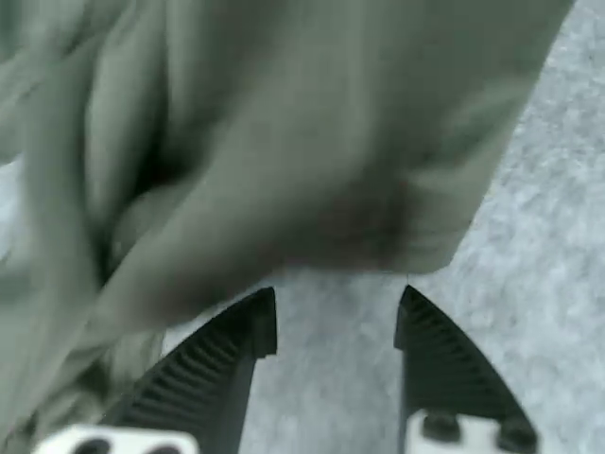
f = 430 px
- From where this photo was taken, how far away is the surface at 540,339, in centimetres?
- Maybe 15.8 cm.
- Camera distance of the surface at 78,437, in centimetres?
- Roughly 7.2 cm from the viewpoint.
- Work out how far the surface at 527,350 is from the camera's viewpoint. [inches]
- Approximately 6.3 in.
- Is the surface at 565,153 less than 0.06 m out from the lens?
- nope
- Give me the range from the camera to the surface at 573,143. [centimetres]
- Roughly 14.7 cm from the viewpoint.
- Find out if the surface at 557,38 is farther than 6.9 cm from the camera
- yep
